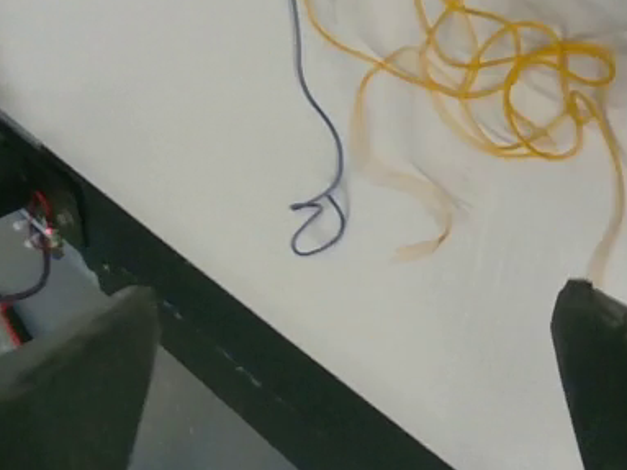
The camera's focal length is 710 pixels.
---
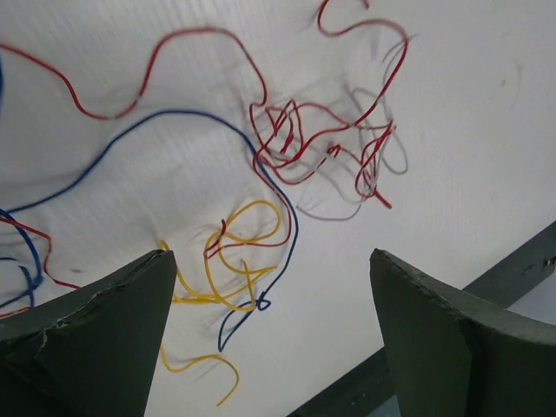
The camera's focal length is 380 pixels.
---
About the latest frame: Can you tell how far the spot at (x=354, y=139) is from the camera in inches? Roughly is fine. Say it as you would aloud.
Nine inches
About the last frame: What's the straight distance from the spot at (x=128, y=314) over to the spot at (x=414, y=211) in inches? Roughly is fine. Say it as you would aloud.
Ten inches
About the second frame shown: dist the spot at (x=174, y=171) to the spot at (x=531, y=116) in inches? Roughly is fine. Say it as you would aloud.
Twelve inches
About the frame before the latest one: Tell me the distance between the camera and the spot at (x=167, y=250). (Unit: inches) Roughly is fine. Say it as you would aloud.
Twenty-one inches
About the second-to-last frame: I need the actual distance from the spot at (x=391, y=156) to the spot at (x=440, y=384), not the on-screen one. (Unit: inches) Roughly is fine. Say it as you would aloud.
Five inches
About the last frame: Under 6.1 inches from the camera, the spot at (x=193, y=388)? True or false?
False
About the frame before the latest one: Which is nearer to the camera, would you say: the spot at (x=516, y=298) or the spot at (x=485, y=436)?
The spot at (x=516, y=298)
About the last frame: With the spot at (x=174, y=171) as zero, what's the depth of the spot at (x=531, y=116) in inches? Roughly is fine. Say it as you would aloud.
Five inches
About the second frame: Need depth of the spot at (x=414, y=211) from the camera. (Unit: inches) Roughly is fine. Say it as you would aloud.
Twelve inches
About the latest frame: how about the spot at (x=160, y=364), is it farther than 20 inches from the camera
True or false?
False
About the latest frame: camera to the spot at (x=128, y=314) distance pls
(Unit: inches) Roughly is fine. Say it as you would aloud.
Four inches
